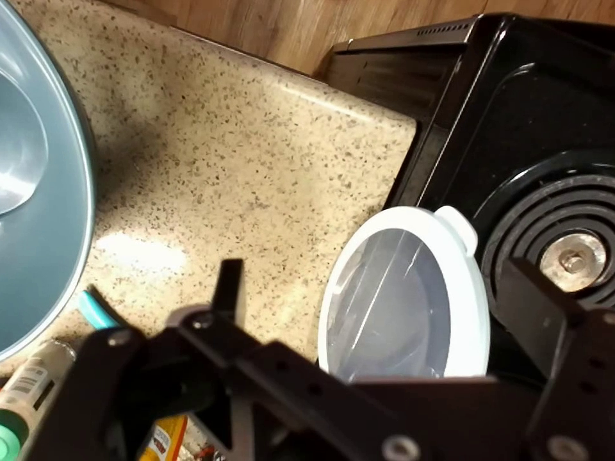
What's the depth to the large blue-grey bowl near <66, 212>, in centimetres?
33.4 centimetres
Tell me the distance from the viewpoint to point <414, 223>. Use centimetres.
34.4 centimetres
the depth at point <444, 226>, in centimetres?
31.8 centimetres
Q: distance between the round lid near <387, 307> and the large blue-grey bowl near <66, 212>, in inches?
9.7 inches
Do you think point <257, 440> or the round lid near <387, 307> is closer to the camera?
point <257, 440>
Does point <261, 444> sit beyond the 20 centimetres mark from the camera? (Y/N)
N
